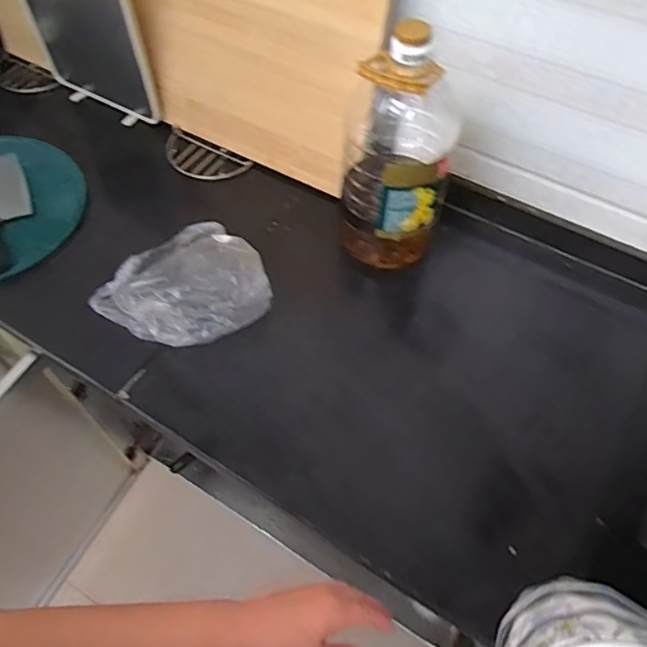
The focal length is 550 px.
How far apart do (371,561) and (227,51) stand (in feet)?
2.830

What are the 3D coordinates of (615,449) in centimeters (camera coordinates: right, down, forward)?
(38.3, 16.5, 72.2)

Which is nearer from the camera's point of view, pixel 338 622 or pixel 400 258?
pixel 338 622

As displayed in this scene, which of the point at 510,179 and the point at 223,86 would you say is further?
the point at 223,86

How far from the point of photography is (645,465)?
0.710 meters

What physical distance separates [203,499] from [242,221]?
2.322 feet

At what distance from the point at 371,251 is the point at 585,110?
0.357 m

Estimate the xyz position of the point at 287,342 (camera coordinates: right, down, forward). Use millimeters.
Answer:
(-56, 30, 863)

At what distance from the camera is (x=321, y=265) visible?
917 mm

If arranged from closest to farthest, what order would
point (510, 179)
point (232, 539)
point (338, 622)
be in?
point (338, 622) → point (510, 179) → point (232, 539)

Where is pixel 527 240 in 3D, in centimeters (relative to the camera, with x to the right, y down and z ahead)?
(34.2, -14.0, 92.6)

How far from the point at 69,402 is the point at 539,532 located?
2.622ft

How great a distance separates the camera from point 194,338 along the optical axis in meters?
0.777

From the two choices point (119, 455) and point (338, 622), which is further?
point (119, 455)

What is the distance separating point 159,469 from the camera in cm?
131.3

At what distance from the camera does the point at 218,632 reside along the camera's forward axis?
434 mm

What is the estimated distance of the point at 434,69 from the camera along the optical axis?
0.650m

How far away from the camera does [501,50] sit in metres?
0.740

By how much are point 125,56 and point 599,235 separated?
1.164 meters

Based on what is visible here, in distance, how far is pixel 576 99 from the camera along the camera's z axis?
28.53 inches

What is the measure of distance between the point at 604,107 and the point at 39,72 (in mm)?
1072

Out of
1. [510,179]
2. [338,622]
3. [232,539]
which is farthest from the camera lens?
[232,539]

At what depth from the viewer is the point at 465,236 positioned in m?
0.940
